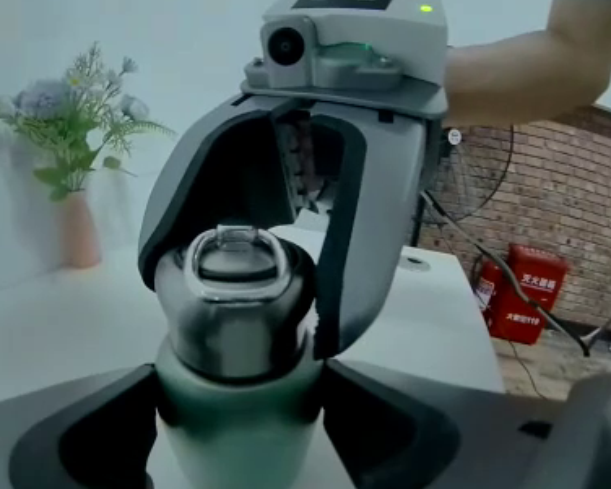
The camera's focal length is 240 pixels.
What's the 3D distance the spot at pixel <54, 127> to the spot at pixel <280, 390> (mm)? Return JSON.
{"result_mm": 362}
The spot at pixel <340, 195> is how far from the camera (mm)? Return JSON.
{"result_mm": 83}
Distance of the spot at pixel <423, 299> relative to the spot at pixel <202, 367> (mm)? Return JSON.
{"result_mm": 321}
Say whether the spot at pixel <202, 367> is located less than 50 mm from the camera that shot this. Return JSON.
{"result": false}
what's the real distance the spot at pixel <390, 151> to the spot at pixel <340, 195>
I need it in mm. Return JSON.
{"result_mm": 27}
